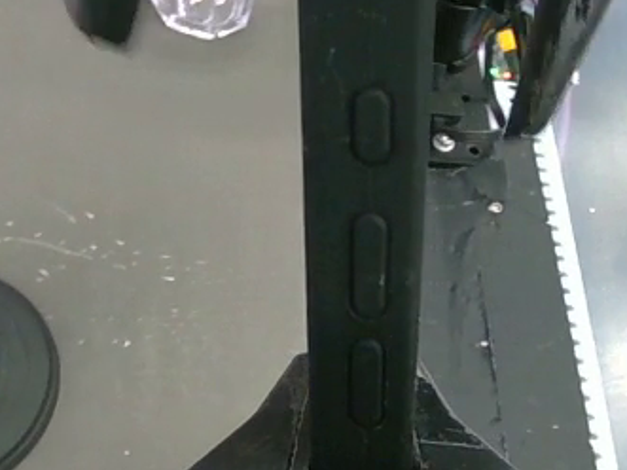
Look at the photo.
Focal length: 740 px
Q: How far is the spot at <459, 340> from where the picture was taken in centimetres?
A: It's roughly 41.1 centimetres from the lens.
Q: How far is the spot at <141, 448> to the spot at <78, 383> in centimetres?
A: 4.4 centimetres or so.
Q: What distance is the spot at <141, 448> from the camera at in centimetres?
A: Close to 35.6 centimetres.
